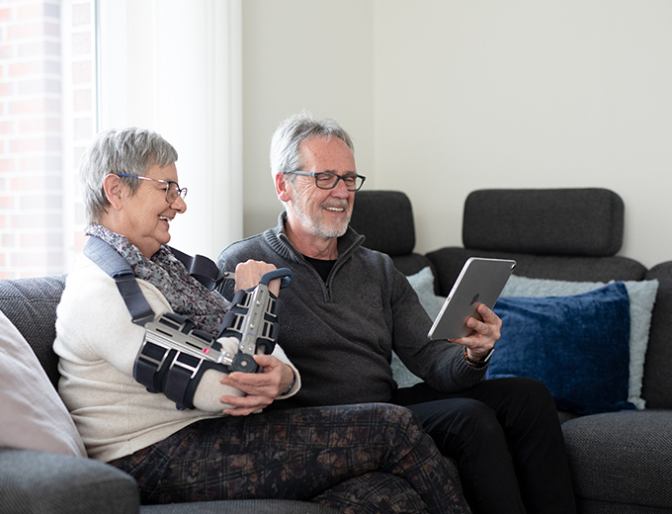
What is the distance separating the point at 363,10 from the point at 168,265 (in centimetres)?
210

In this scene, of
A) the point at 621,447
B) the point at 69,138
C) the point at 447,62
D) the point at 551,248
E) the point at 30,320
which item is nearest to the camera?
the point at 30,320

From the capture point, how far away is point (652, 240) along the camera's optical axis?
271 centimetres

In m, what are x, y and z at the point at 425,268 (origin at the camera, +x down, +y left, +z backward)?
(0.04, -0.33, -2.67)

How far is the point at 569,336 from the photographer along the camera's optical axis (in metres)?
2.24

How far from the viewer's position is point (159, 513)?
4.05 feet

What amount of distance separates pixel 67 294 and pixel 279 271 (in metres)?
0.43

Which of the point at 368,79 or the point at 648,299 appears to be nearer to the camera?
the point at 648,299

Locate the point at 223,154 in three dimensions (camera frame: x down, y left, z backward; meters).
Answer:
(-0.33, 0.37, -2.36)

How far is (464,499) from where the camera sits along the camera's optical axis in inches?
59.5

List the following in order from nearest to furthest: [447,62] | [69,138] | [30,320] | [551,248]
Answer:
[30,320] → [69,138] → [551,248] → [447,62]

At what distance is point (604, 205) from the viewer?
2.56 m

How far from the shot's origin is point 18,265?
6.91ft

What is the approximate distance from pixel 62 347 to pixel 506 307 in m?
1.43

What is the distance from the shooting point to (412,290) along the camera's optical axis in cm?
210

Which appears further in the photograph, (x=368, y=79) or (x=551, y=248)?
(x=368, y=79)

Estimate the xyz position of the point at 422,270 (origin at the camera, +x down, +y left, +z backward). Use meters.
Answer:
(0.05, -0.32, -2.64)

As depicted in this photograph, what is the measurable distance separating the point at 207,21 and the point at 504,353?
1.41 meters

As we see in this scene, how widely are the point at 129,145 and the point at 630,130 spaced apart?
1.98 m

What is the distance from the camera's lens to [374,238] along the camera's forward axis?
2654 millimetres

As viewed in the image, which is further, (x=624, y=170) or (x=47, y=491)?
(x=624, y=170)

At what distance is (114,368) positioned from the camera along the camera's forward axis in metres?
1.38

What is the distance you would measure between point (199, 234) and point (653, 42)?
1809 mm
